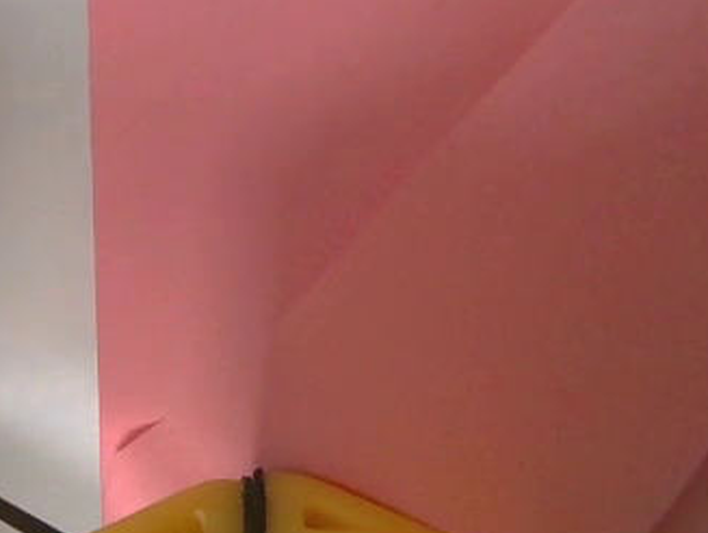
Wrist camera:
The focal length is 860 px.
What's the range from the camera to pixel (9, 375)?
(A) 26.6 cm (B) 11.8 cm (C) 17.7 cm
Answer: (B) 11.8 cm
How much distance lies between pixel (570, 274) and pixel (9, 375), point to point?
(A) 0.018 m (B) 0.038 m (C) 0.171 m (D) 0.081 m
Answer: (D) 0.081 m
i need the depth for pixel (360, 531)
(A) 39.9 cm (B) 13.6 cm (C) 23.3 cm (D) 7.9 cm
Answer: (D) 7.9 cm
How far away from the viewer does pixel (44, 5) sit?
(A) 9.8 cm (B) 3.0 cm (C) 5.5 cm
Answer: (A) 9.8 cm
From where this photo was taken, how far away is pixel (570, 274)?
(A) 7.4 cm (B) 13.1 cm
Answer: (A) 7.4 cm
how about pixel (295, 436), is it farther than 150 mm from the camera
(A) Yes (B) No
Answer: (B) No
